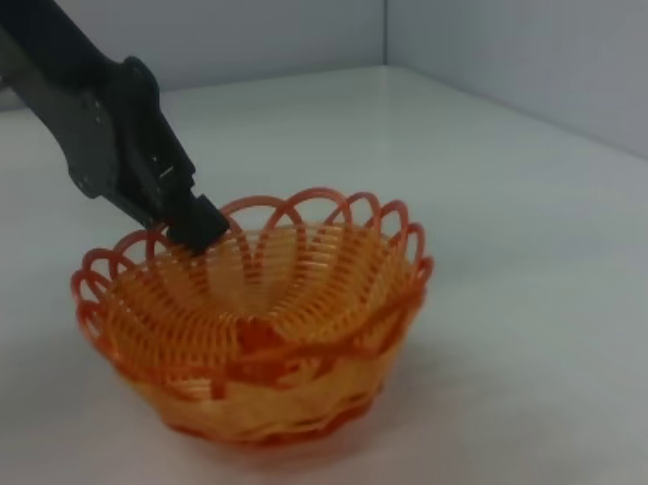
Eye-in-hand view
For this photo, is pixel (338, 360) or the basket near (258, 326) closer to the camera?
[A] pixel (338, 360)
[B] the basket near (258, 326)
[A] pixel (338, 360)

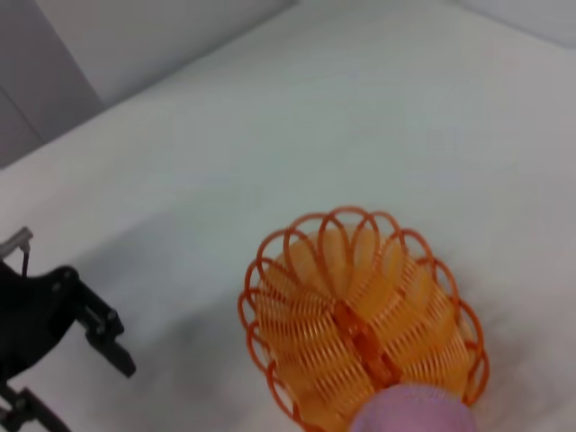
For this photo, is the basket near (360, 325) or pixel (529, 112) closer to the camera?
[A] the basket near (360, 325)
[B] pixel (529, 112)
[A] the basket near (360, 325)

